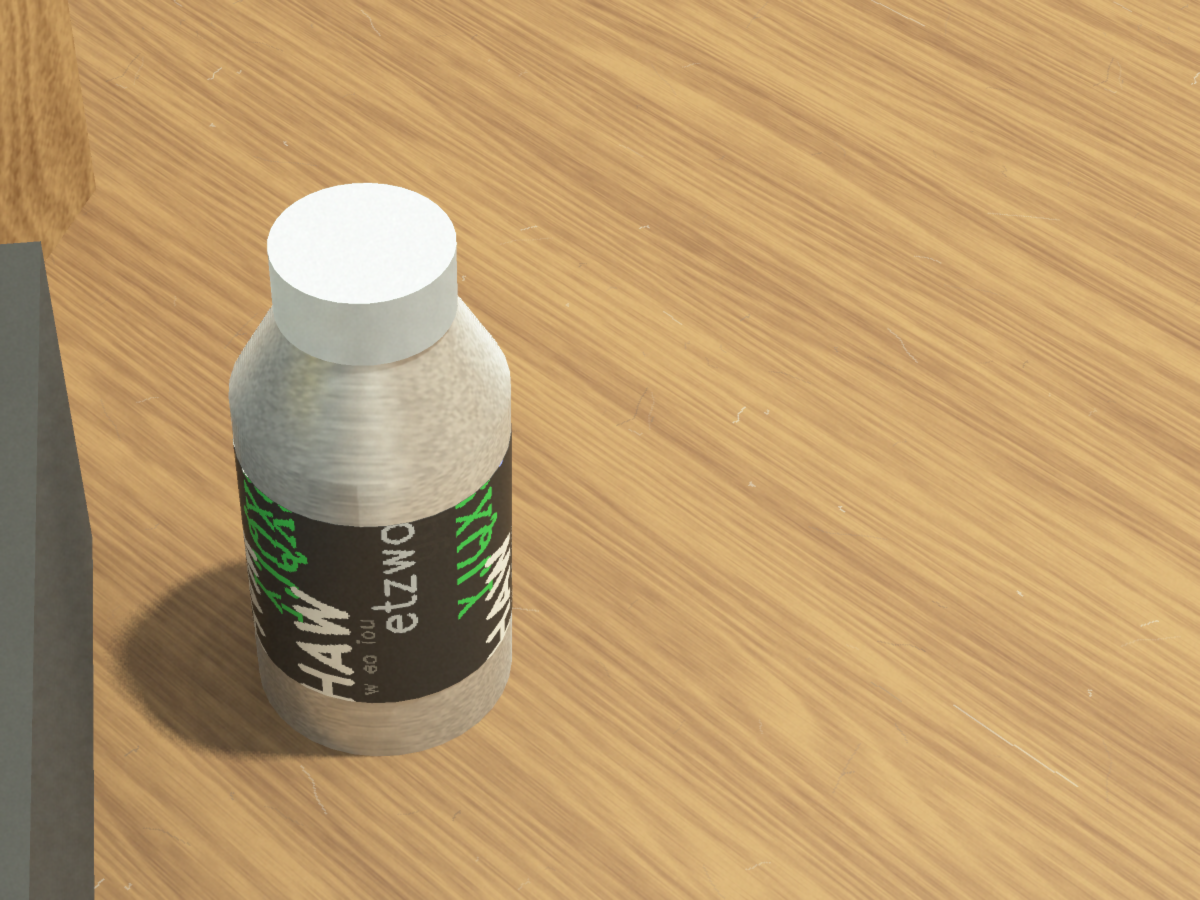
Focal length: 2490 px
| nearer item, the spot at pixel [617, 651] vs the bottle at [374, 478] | The bottle at [374, 478]. |
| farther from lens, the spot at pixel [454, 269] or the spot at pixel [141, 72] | The spot at pixel [141, 72]. |
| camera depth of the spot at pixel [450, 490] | 40.8 cm. |
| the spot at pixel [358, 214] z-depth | 40.0 cm. |
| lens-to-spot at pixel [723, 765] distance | 44.9 cm. |
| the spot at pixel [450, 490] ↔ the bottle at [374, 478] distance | 1.4 cm. |
